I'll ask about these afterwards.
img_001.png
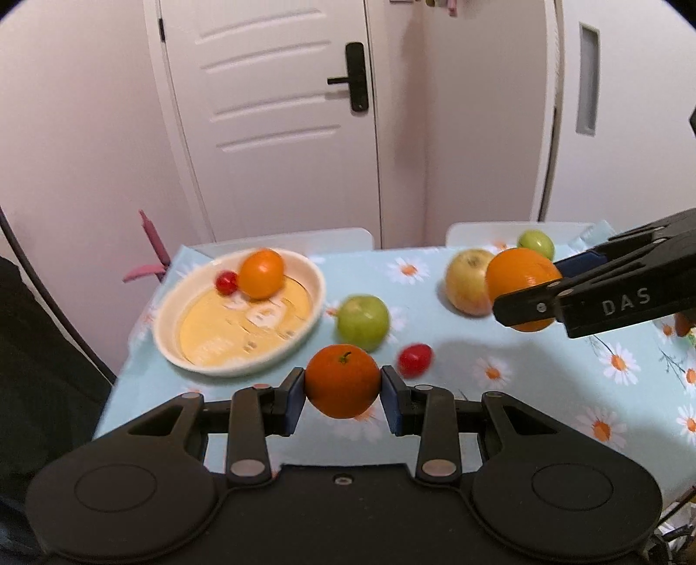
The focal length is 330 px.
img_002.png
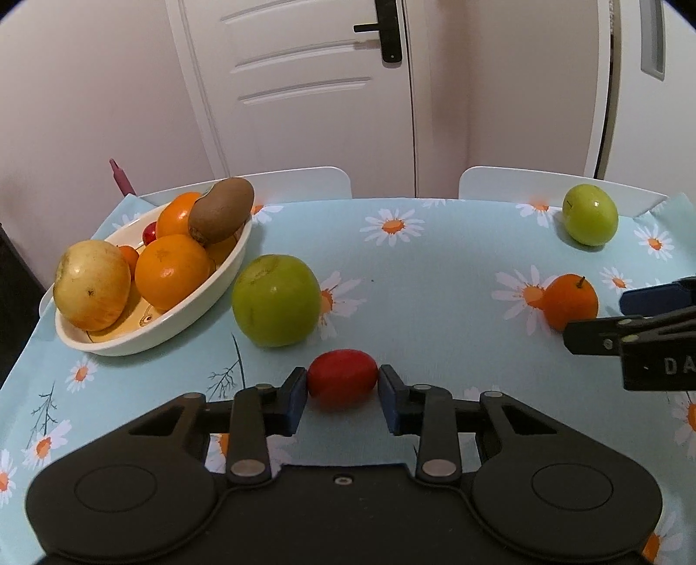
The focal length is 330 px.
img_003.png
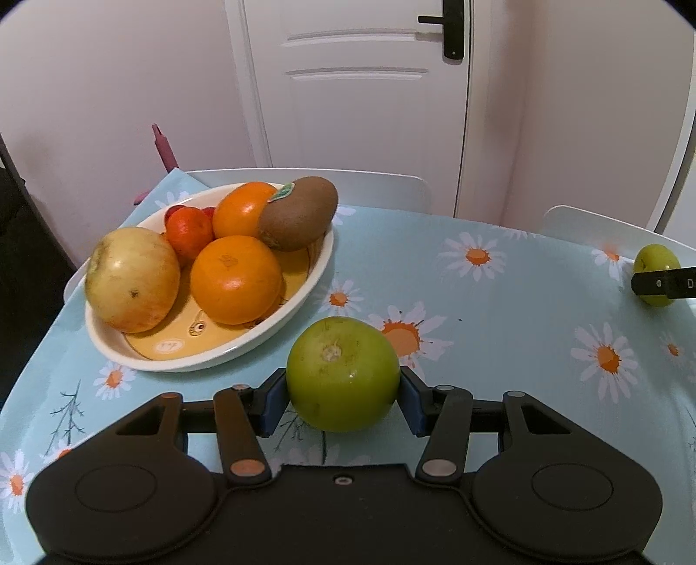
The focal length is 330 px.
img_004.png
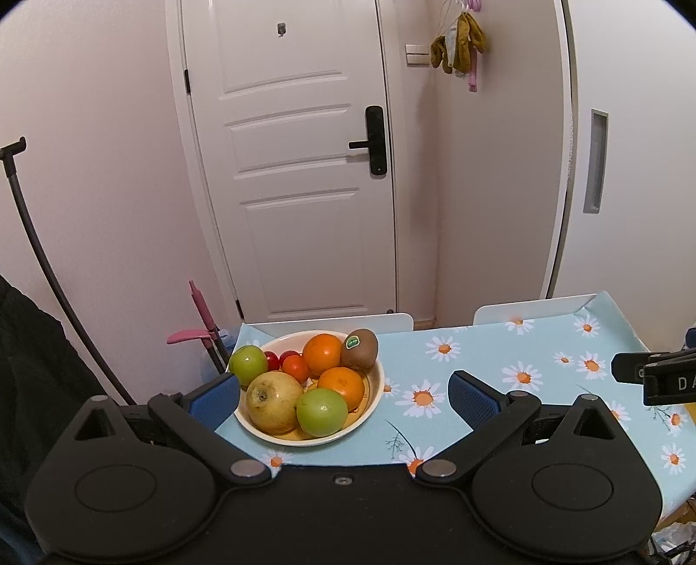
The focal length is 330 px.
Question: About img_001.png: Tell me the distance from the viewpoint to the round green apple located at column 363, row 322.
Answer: About 29.1 cm.

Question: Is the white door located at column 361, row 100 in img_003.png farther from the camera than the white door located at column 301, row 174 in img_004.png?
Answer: No.

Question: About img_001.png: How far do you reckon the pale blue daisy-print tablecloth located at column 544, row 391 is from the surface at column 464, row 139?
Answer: About 70.9 cm.

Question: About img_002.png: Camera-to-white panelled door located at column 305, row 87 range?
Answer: About 95.2 cm.

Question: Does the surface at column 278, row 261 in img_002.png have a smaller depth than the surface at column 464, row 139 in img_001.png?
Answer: Yes.

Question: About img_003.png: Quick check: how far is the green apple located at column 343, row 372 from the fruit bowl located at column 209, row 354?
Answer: About 7.9 cm.

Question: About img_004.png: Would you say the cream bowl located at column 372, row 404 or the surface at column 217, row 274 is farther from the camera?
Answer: The surface at column 217, row 274.

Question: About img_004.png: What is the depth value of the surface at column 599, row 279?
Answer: About 55.1 cm.

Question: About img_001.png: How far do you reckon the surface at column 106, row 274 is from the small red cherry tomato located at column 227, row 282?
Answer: About 67.1 cm.

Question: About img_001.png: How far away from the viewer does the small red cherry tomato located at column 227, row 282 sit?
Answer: About 38.3 cm.

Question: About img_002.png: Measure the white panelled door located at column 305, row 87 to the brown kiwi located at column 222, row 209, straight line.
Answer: About 100.4 cm.

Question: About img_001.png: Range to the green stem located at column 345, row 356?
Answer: About 14.1 cm.

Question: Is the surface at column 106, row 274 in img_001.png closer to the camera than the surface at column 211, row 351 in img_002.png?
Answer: No.

